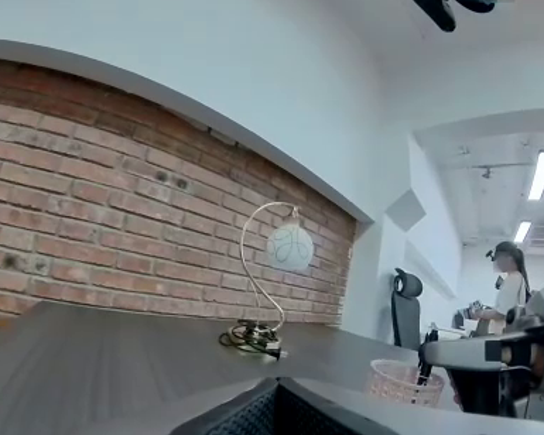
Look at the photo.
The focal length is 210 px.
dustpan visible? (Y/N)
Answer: N
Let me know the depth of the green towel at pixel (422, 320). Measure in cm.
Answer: not found
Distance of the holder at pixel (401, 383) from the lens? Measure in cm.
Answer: 14.9 cm
